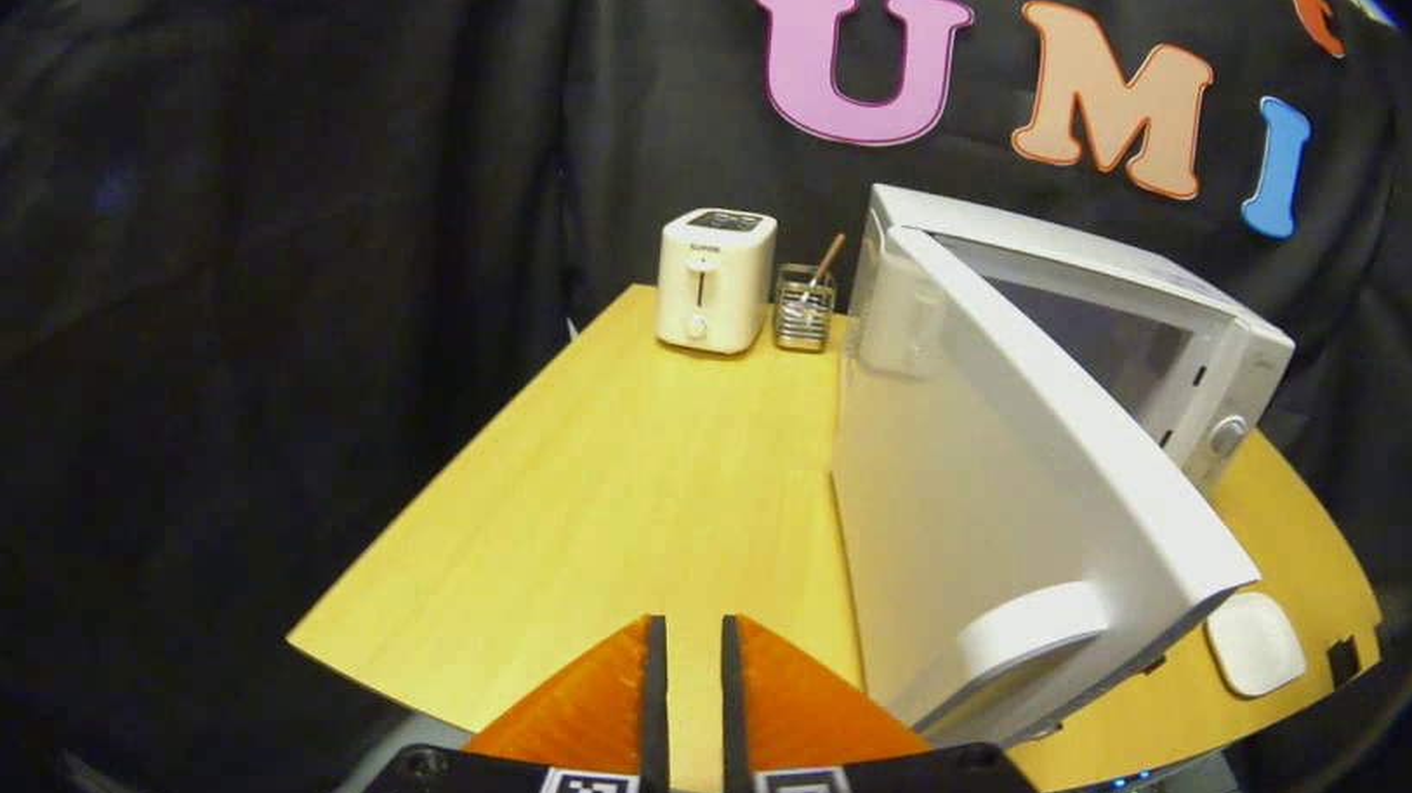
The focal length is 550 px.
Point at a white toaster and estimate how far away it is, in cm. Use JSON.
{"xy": [716, 276], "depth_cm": 61.2}
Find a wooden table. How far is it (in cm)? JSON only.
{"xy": [624, 495], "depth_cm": 43.7}
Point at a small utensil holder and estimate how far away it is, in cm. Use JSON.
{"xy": [803, 308], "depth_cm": 71.2}
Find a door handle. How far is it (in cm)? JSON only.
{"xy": [1016, 625], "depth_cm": 11.9}
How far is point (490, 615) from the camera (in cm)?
31.5
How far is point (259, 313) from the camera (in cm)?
41.1
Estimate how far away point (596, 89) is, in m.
0.723
